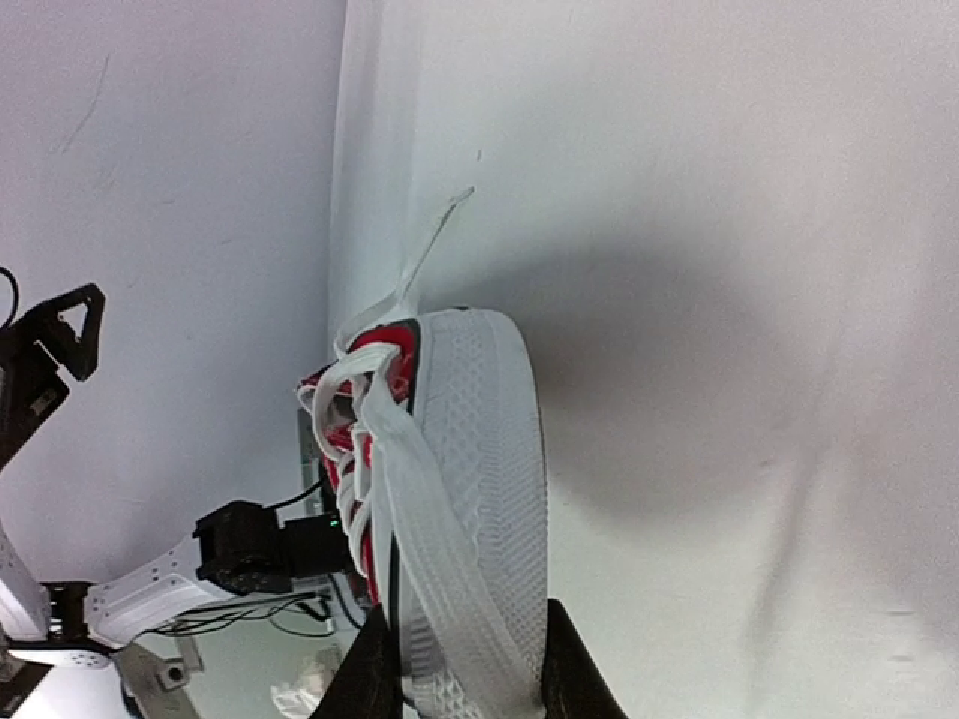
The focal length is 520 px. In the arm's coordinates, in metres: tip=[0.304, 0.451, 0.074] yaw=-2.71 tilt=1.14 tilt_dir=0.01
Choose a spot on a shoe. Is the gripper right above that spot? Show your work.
Shoe: pixel (424, 411)
Where the gripper would land: (705, 538)
Offset right in the image ~ -0.012 m
Offset up in the image ~ 0.041 m
Image right, in the arm's axes = (cos(yaw), sin(yaw)) = (cos(-2.71), sin(-2.71)) = (-0.908, -0.418)
Image up, in the arm's axes = (-sin(yaw), cos(yaw)) = (0.418, -0.908)
Move = offset right * image right + offset up * image up = -0.012 * (-0.908, -0.418) + 0.041 * (0.418, -0.908) = (0.028, -0.032) m
Goal = tip + move = (0.304, 0.451) + (0.028, -0.032) = (0.332, 0.419) m
Length of the move = sqrt(0.028**2 + (-0.032)**2) = 0.043 m
Lined up (within 0.02 m)? 0.043 >= 0.02, so no
